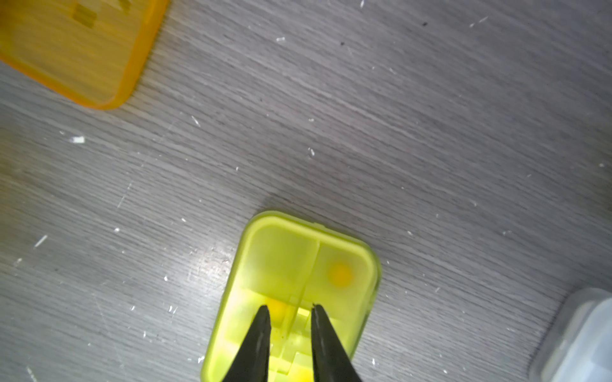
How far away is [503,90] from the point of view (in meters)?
0.108

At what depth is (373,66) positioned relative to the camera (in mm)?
106

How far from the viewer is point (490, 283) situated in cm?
12.1

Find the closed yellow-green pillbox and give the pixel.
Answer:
(282, 258)

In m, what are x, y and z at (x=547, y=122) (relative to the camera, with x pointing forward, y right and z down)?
(0.110, 0.128, -0.034)

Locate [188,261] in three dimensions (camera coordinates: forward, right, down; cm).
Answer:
(11.8, -6.0, 3.6)

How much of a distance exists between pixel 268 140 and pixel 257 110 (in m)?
0.015

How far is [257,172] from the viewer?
112 millimetres

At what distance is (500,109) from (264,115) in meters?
0.120

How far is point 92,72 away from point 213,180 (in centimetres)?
7.3

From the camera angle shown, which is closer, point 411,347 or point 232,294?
point 232,294

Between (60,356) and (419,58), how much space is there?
0.251 meters

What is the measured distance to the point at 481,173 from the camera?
0.113m

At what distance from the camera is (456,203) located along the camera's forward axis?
0.115 metres

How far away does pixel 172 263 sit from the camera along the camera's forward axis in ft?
0.388

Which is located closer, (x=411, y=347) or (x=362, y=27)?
(x=362, y=27)

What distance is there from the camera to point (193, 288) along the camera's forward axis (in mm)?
120
